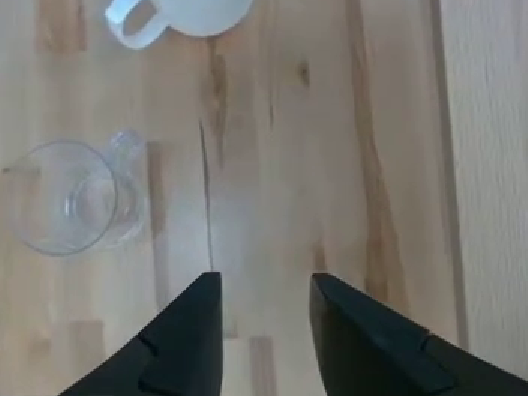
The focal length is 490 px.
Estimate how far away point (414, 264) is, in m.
0.365
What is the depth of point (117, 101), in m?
0.391
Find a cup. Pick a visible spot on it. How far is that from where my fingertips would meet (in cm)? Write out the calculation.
Where the fingertips would meet: at (277, 293), depth ≈ 10.9 cm
Cup: at (75, 195), depth ≈ 39.0 cm
Ahead = object depth − fingertip depth = 39.0 − 10.9 = 28.1 cm
Right of the fingertips ≈ -13.4 cm
Down from the fingertips ≈ -3.0 cm
Straight-line distance = √(ahead² + right² + down²) = √(28.1² + (-13.4)² + (-3.0)²) = 31.3 cm
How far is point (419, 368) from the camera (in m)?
0.066
